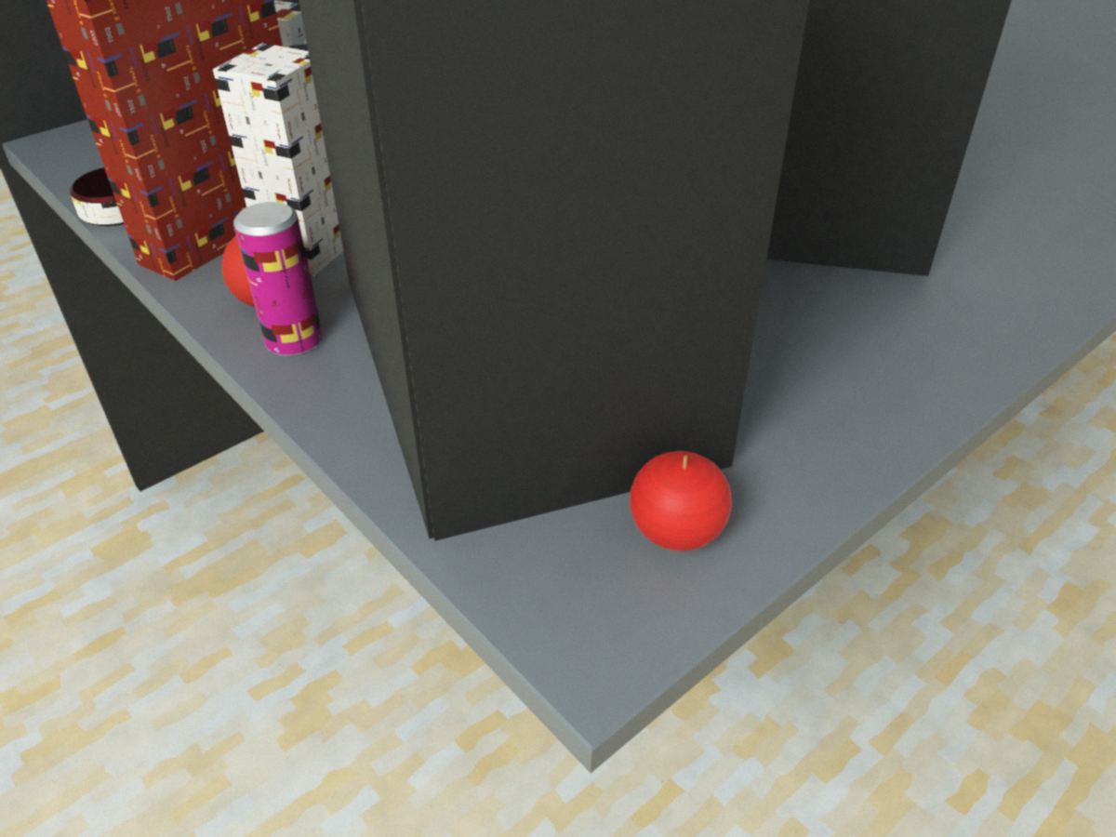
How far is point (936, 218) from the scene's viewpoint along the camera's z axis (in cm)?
92.0

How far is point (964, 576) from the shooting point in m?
1.476

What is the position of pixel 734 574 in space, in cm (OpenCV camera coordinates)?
(12.6, 11.2, 67.5)

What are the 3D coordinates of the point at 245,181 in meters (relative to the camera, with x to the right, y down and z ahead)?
(-0.308, -0.233, 0.928)

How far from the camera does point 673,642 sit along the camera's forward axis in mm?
631

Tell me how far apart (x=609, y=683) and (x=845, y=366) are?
0.400 meters

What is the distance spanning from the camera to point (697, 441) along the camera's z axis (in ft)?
2.375

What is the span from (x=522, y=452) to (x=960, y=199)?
0.701m

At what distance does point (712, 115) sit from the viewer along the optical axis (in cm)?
54.7

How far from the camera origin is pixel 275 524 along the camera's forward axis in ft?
5.129

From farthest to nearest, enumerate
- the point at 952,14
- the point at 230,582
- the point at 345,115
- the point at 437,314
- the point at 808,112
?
the point at 230,582
the point at 808,112
the point at 952,14
the point at 345,115
the point at 437,314

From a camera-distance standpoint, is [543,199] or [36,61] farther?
[36,61]

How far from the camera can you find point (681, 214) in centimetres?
58.4

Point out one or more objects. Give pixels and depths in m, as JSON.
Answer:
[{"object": "can", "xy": [279, 277], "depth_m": 0.809}]

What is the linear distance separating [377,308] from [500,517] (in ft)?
0.594

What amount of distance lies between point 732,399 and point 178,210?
58.9cm

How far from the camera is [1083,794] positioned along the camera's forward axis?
1.208 meters

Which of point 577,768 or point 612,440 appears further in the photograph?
point 577,768
